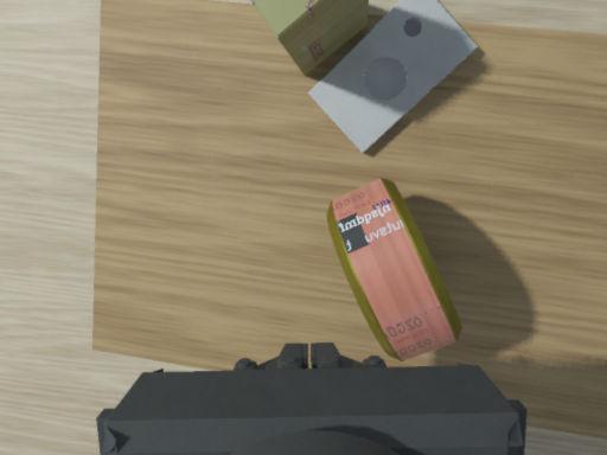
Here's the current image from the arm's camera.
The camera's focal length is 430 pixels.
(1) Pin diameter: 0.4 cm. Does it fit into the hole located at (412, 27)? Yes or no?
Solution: Yes.
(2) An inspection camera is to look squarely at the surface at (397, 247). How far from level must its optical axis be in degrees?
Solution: ~66 degrees.
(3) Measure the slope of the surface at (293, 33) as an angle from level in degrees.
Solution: ~89 degrees.
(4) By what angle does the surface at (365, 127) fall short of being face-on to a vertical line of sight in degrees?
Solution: ~0 degrees.
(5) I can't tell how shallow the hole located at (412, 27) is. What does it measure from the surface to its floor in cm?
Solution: ~0.5 cm.
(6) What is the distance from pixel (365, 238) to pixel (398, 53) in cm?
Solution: ~11.1 cm.
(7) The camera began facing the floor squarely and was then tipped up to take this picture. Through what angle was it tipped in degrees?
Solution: ~12 degrees.
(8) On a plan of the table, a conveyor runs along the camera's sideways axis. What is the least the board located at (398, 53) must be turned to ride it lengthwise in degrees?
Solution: ~43 degrees.
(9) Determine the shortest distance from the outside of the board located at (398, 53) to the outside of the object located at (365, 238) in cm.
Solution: ~2.4 cm.
